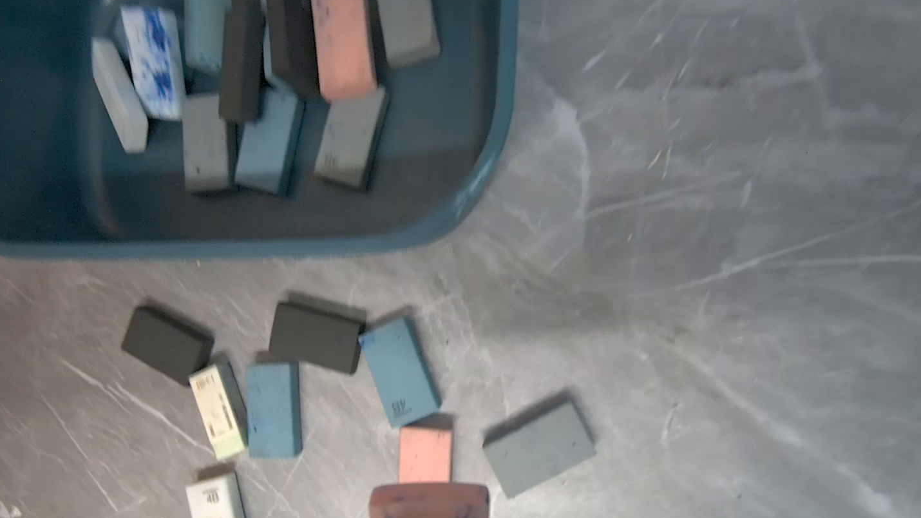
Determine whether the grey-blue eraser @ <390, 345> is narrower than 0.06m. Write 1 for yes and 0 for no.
1

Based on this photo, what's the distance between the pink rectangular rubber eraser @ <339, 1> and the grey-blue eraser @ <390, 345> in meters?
0.145m

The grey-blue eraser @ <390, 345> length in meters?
0.044m

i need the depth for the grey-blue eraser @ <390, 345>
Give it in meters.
0.204m

